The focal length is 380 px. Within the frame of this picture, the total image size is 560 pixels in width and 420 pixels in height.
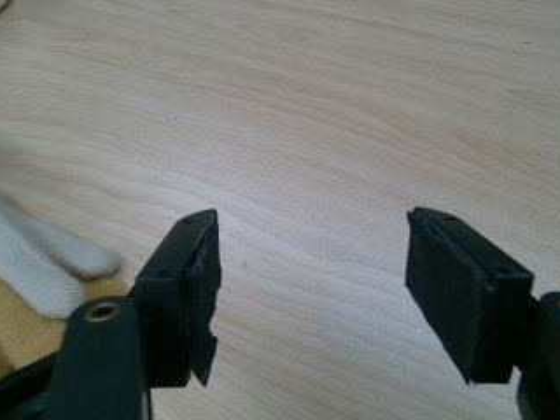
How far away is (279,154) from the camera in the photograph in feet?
0.805

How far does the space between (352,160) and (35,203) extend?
0.201 metres

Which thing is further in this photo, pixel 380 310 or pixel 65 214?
pixel 65 214

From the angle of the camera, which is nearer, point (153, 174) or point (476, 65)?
point (153, 174)

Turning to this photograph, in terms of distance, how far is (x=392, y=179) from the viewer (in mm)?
228

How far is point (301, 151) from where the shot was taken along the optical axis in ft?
0.804

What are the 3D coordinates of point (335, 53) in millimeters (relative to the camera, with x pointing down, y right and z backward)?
(-123, 43, -297)

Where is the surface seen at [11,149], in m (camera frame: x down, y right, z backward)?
(-0.042, -0.189, -0.265)

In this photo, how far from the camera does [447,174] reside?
0.227 m

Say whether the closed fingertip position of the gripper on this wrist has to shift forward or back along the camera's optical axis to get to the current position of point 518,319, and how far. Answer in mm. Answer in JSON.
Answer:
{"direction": "back", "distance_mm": 43}

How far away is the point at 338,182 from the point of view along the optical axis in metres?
0.230

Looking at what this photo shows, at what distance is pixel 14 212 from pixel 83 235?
0.127ft

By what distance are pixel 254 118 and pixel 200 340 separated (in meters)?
0.209

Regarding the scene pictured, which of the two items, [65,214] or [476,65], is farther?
[476,65]

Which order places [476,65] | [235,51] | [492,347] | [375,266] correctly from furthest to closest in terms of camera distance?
1. [235,51]
2. [476,65]
3. [375,266]
4. [492,347]

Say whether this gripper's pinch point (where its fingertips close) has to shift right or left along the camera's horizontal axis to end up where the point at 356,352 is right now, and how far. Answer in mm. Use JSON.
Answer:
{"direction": "right", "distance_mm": 27}

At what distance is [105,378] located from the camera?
0.053 m

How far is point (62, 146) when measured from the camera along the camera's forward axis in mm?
264

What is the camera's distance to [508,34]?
294 millimetres

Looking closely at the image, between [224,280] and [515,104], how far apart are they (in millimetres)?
223

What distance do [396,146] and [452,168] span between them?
0.036 metres

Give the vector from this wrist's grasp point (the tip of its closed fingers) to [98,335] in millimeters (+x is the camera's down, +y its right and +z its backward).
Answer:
(12, -39, 51)

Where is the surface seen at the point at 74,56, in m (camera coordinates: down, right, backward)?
(-0.130, -0.175, -0.321)

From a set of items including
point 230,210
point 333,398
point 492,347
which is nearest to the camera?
point 492,347

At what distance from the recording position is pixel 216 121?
266 millimetres

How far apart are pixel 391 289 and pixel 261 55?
0.210m

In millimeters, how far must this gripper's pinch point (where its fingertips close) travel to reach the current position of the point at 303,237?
100
